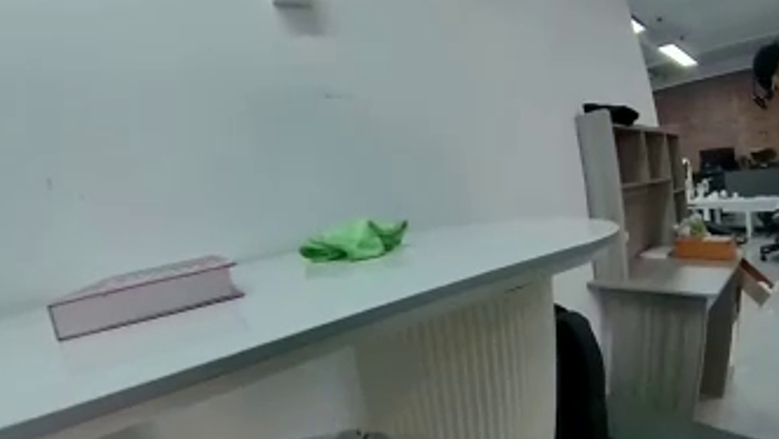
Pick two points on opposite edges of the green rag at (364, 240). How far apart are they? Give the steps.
Physical size ~ 12.6 cm
Endpoints: (303, 240), (402, 240)
Size in pixels = 402 - 303 = 99 px
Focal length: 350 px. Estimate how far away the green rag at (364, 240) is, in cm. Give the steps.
Distance from the camera = focal length * physical size / size in pixels = 350 * 12.6 / 99 = 44.5 cm
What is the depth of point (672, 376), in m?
0.96
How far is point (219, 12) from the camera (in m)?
0.58
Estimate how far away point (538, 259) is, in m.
0.26
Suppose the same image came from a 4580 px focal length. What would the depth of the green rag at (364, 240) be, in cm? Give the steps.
Distance from the camera = focal length * physical size / size in pixels = 4580 * 12.6 / 99 = 582.9 cm
